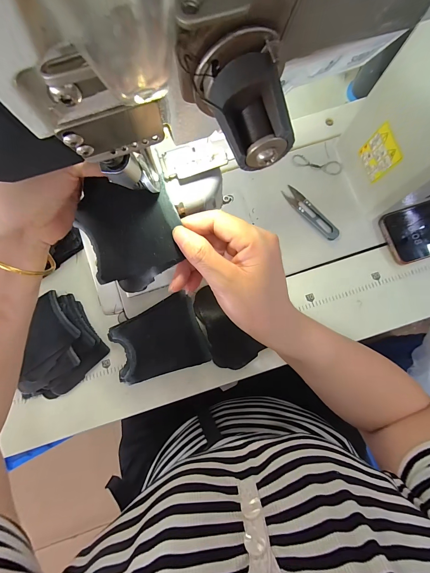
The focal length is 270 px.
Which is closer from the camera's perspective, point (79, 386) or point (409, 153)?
point (409, 153)

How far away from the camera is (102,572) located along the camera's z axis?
18.6 centimetres

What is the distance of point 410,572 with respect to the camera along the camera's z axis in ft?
0.495

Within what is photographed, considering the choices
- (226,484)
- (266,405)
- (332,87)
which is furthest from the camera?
(332,87)

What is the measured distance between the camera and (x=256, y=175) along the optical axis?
40.2 cm

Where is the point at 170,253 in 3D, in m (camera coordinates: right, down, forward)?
(-0.037, -0.027, 0.218)

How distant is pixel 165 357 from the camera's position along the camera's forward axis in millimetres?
353

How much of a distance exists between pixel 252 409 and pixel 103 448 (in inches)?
16.36

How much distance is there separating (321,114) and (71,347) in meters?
0.507

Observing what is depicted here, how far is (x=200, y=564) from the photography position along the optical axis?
6.87 inches

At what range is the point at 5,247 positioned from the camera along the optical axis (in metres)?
0.177

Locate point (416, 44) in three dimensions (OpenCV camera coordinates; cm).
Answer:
(18.6, -22.4, 24.6)

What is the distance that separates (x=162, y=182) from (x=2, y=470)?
0.300 m

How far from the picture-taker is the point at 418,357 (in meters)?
0.509

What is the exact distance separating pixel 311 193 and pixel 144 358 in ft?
1.096

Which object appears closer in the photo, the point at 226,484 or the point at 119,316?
the point at 226,484

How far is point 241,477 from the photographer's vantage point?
0.228 m

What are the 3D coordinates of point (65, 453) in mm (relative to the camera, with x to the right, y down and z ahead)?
(-325, 363, 578)

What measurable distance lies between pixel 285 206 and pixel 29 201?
32.2 centimetres

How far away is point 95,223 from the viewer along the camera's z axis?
240 millimetres

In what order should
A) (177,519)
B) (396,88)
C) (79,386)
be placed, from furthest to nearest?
(79,386), (396,88), (177,519)

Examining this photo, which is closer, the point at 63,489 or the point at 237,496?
the point at 237,496

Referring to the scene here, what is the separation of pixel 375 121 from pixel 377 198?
0.304 ft
